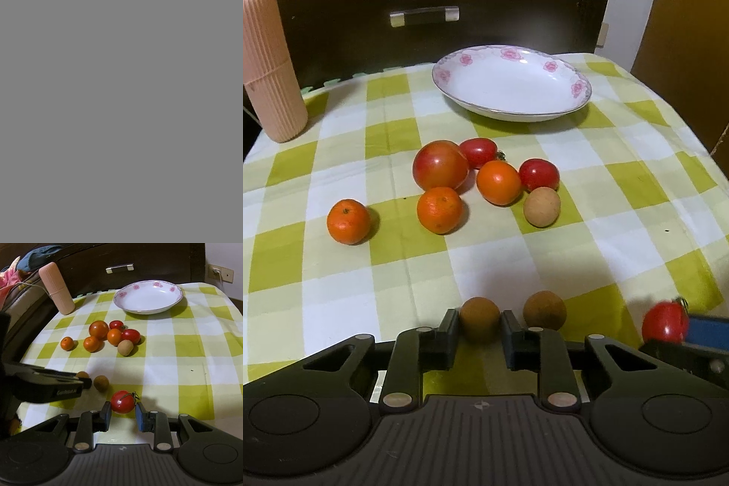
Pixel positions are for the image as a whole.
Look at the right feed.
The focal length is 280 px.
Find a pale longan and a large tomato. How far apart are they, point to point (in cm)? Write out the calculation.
Pale longan: pixel (542, 207), depth ≈ 19.5 cm
Large tomato: pixel (440, 165), depth ≈ 19.1 cm
Offset in the image plane ≈ 7.8 cm
Depth offset = 19.5 − 19.1 = 0.4 cm
Straight-line distance = √(offset in the image plane² + depth offset²) = √(7.8² + 0.4²) = 7.8 cm
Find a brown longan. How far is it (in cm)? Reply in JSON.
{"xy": [479, 318], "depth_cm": 14.7}
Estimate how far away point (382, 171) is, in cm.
22.9
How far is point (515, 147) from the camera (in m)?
0.253
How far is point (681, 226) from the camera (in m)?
0.220
